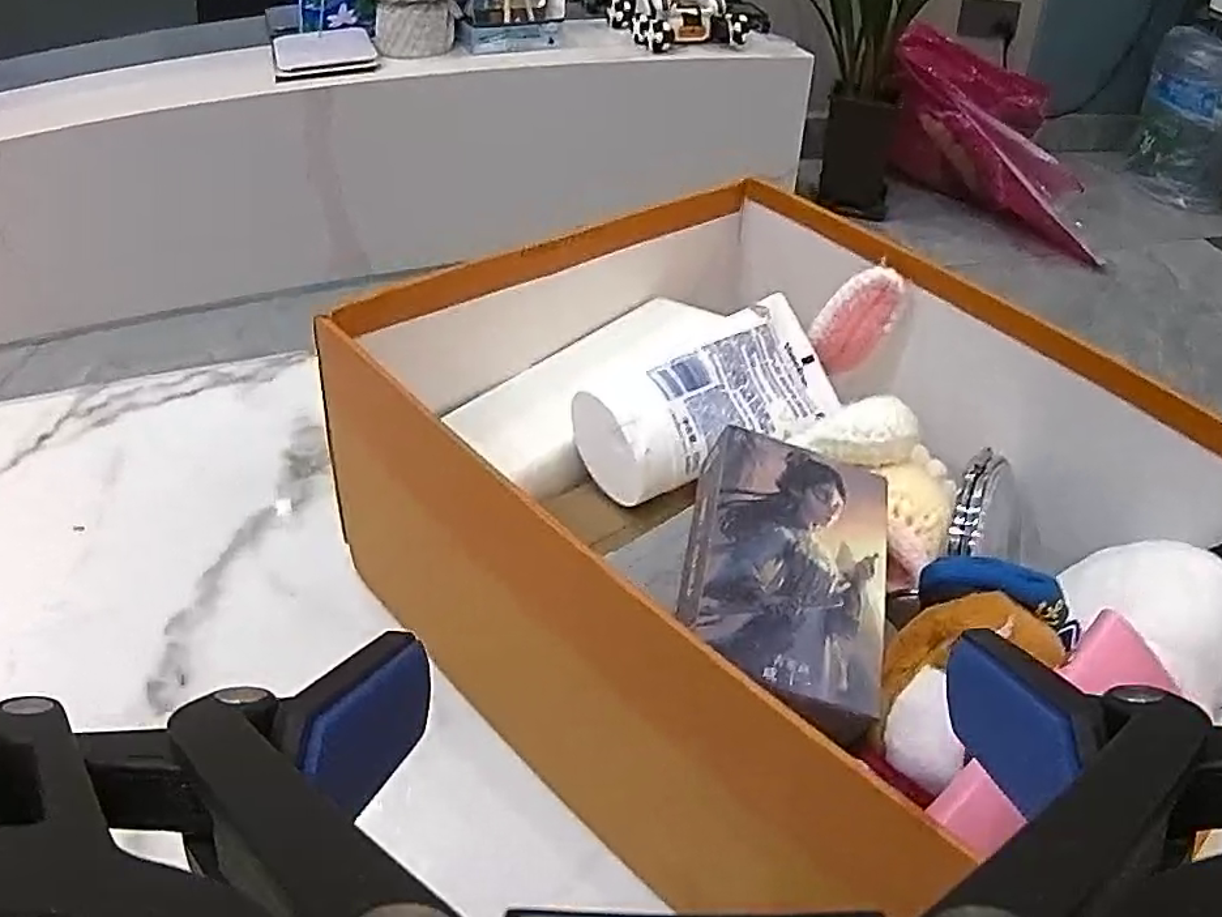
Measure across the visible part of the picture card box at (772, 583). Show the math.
True size ≈ 5.6 cm
Edge pixels: (683, 565), (884, 606)
Size in the image = √((884 - 683)² + (606 - 565)²) = 205 px
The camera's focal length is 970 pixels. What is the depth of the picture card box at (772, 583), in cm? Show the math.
Depth = focal length · true size / size in the image = 970 · 5.6 / 205 = 26.5 cm
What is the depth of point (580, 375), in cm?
33.4
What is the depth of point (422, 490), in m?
0.264
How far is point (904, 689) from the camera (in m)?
0.234
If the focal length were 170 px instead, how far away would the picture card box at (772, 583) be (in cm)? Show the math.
Depth = focal length · true size / size in the image = 170 · 5.6 / 205 = 4.6 cm
